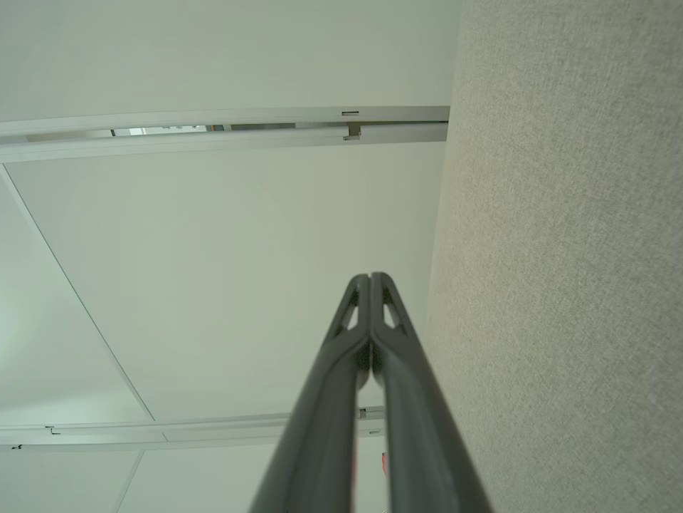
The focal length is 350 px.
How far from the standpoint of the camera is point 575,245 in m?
0.20

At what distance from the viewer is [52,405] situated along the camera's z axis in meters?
1.19

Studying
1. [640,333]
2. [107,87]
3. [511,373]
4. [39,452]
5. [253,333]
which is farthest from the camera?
[39,452]

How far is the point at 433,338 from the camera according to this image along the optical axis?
1.746 ft

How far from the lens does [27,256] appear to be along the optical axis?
885 mm

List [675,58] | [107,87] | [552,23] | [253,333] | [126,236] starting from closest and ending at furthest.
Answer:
[675,58]
[552,23]
[107,87]
[126,236]
[253,333]

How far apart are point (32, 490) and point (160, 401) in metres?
0.50

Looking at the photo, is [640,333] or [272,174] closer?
[640,333]

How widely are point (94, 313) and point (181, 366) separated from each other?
284 millimetres

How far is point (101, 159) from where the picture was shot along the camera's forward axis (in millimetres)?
763

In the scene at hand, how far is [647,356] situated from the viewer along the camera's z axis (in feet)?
0.51

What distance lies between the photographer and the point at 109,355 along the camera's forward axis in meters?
1.07

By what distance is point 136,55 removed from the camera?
66.3 centimetres

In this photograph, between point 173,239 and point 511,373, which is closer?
point 511,373

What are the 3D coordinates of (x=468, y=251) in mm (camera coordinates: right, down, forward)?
(131, -5, 353)

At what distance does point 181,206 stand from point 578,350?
0.82 metres

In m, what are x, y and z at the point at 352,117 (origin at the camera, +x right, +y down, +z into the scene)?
(0.024, -0.289, 0.726)

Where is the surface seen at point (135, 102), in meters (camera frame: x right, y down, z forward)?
(-0.412, -0.308, 0.711)

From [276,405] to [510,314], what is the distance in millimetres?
1120

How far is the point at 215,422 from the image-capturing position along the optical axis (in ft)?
4.05

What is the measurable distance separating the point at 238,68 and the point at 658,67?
27.33 inches

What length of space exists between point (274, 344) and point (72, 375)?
2.111 ft

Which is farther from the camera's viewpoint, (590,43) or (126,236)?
(126,236)
